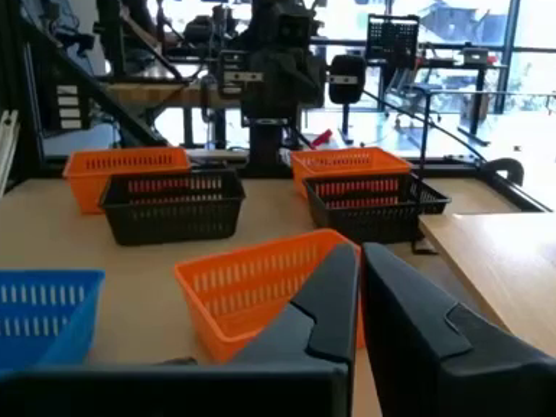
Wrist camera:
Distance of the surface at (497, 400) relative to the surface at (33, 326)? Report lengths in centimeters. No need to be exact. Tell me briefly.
43 centimeters
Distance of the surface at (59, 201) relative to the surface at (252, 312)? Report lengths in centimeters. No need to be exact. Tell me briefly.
38 centimeters
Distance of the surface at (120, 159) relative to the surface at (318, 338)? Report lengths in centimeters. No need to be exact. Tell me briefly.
65 centimeters
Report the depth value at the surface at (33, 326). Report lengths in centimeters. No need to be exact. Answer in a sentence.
It's about 40 centimeters away.
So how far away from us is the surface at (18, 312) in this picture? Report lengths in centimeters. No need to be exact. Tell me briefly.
40 centimeters or so.
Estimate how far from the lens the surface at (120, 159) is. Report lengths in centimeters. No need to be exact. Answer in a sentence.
I'd estimate 67 centimeters.
